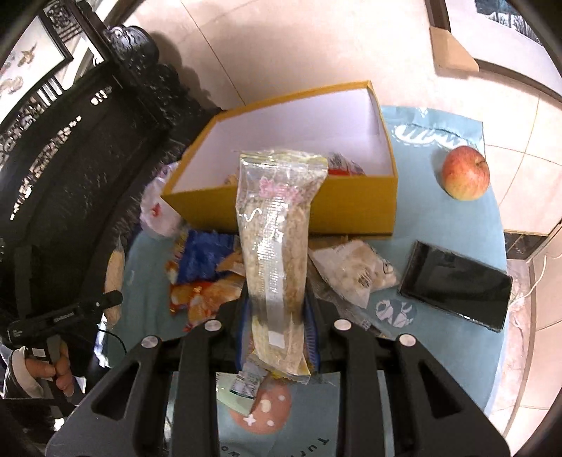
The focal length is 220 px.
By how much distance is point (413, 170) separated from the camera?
291 mm

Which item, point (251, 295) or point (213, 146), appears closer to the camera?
point (251, 295)

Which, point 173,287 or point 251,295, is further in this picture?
point 173,287

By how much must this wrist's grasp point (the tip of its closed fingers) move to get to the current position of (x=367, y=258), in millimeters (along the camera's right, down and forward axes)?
(84, -10, 66)

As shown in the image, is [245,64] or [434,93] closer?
[434,93]

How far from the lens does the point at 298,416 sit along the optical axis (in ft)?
0.594

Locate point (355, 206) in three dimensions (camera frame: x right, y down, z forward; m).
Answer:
(0.080, -0.025, 0.215)

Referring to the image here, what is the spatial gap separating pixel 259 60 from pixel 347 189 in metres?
0.398

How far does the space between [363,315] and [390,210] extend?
4.74 inches

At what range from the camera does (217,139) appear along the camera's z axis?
0.412 m

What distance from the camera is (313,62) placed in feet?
1.142

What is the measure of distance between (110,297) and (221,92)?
1.733 feet

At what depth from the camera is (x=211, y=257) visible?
0.288 meters

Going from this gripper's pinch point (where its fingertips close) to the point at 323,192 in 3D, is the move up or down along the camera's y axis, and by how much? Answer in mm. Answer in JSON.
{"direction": "up", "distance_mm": 73}

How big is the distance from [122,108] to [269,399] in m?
0.667

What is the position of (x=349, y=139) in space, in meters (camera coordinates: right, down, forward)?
(0.137, -0.176, 0.375)

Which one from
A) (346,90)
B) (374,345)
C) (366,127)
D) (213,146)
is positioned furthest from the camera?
(213,146)

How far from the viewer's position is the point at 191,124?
1.626 feet

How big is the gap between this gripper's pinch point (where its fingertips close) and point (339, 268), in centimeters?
9.4

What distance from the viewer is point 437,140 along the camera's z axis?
0.300 m

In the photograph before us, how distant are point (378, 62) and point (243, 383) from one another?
580mm

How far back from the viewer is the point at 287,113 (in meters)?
0.364

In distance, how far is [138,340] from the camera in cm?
31.2

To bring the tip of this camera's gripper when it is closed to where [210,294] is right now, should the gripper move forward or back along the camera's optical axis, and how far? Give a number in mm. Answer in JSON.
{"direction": "forward", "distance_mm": 111}

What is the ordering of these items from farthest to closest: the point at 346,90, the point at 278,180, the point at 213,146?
1. the point at 213,146
2. the point at 346,90
3. the point at 278,180

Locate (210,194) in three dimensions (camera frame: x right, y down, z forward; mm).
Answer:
(-86, -44, 259)

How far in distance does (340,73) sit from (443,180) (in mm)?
304
